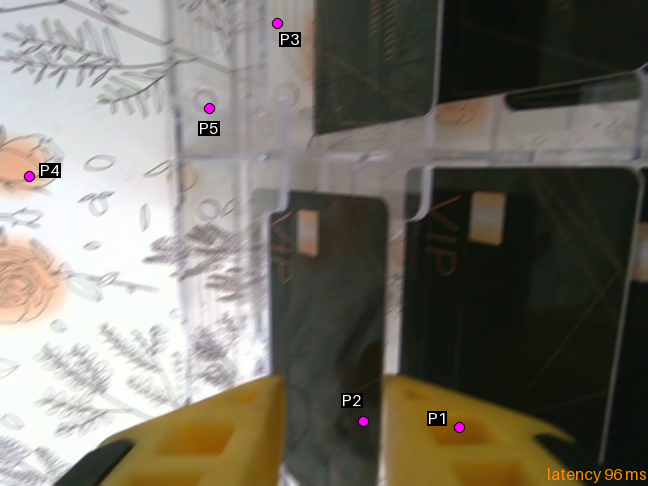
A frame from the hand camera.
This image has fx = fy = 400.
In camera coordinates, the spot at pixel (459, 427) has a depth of 71 mm.
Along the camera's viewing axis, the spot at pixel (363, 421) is 91 mm out.
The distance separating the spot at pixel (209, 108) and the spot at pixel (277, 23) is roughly 37 mm.
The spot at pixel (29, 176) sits 123 mm from the camera.
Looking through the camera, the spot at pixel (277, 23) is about 134 mm away.
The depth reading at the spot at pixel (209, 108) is 133 mm.
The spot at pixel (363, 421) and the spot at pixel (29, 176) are 124 mm apart.
